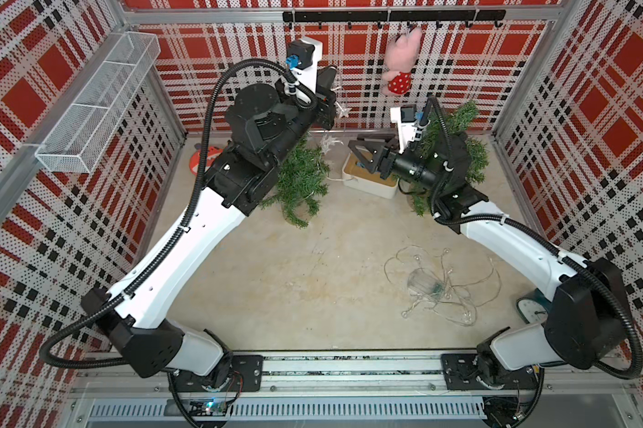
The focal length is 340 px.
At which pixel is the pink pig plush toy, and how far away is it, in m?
(402, 50), 0.929 m
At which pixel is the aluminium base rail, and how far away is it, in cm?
(295, 387), 74.3 cm
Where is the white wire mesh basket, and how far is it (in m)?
(77, 143), 0.696 m
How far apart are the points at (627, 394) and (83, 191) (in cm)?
129.5
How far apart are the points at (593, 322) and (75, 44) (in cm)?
107.9
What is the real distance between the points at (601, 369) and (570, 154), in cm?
63.0
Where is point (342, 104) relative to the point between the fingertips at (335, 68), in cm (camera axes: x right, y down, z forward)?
1.5, 5.2, 6.1
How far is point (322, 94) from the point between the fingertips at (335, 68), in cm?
9.7
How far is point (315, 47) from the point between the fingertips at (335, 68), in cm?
12.0
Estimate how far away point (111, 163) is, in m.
0.885
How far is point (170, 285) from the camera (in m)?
0.412
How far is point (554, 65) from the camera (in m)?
0.978
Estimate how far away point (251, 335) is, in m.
0.806
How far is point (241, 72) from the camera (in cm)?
109.0
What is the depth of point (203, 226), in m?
0.428
